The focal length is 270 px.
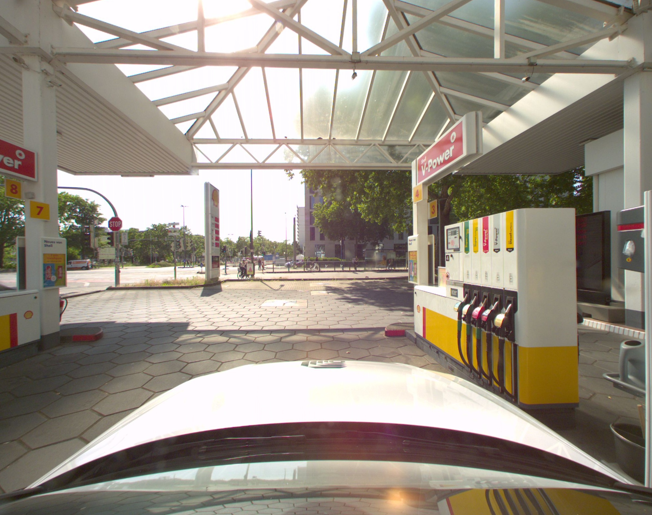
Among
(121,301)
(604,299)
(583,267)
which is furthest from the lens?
(121,301)

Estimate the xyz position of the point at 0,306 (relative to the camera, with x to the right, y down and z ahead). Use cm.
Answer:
(-463, 69, 371)

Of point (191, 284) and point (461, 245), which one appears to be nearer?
point (461, 245)

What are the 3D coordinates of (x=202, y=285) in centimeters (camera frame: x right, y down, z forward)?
(-653, 145, 1401)

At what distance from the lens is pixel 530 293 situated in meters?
2.45

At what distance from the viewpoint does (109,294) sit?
11.8 meters

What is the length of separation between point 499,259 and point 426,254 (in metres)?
2.40

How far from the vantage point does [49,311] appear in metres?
4.51

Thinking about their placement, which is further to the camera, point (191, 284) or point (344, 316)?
point (191, 284)

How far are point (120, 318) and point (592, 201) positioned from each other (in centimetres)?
1231

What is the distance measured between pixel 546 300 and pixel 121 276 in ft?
117

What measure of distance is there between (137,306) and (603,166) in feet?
44.5

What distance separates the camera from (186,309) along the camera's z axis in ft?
26.5

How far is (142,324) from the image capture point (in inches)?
245

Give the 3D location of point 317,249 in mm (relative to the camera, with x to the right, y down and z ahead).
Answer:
(-2293, -1988, 68343)

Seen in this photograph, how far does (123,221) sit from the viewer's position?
15.7m

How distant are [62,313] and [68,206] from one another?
69.3 m

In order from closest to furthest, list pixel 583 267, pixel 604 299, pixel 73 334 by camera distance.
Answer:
pixel 73 334, pixel 604 299, pixel 583 267

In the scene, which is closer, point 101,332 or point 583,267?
point 101,332

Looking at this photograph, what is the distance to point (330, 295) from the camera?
11.4 meters

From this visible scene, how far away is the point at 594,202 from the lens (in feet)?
22.8

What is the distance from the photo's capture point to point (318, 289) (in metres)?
13.7

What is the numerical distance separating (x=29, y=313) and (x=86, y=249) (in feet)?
219
